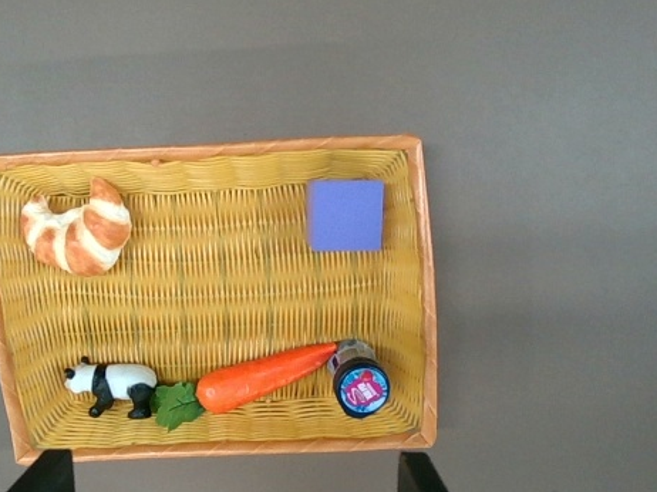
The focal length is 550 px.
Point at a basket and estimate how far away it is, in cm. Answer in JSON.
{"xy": [216, 283], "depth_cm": 54.7}
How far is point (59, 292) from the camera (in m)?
0.55
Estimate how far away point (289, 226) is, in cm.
53.9
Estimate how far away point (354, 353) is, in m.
0.51
